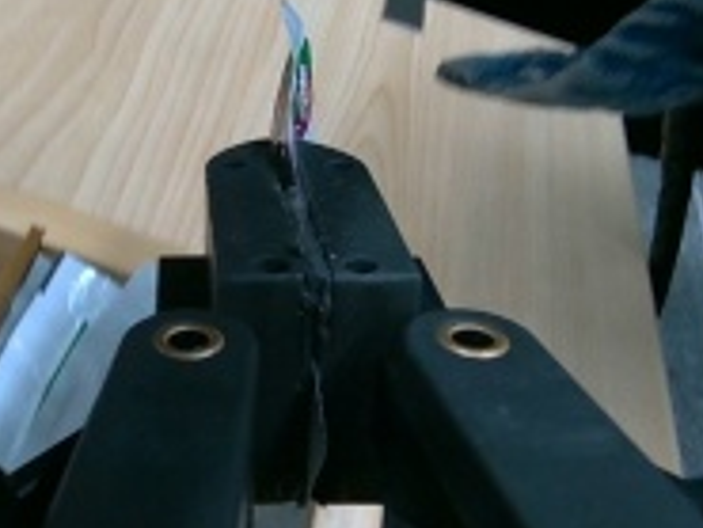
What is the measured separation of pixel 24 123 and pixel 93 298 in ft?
0.515

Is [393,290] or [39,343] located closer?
[393,290]

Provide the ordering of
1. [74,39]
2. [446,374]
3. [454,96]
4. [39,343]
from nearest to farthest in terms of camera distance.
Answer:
[446,374] < [39,343] < [74,39] < [454,96]

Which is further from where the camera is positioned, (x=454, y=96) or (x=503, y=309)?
(x=454, y=96)

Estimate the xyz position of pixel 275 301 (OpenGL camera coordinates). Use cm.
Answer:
(-0.8, -0.4, -8.7)

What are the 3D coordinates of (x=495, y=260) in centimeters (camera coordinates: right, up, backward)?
(5.3, 0.2, -32.3)

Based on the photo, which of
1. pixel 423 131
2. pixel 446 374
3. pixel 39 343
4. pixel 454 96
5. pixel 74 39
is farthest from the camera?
pixel 454 96

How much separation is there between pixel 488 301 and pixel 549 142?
0.115m

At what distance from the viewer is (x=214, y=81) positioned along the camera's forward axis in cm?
34.2

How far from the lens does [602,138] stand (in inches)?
15.92

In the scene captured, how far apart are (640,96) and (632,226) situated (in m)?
0.170

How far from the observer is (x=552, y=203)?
35.9 cm

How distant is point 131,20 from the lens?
1.156ft

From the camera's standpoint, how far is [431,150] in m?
0.356

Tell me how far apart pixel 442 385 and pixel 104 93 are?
0.900 feet

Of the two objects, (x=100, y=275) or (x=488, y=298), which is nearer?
(x=100, y=275)

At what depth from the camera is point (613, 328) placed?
1.044 feet

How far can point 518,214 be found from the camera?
346 mm

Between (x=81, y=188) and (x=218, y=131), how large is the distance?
66 millimetres

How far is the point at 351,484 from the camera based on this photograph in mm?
91

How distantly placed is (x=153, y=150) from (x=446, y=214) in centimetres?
11.6

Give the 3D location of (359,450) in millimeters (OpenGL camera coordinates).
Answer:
(0, -20, -91)

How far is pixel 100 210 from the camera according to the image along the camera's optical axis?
27.3 cm
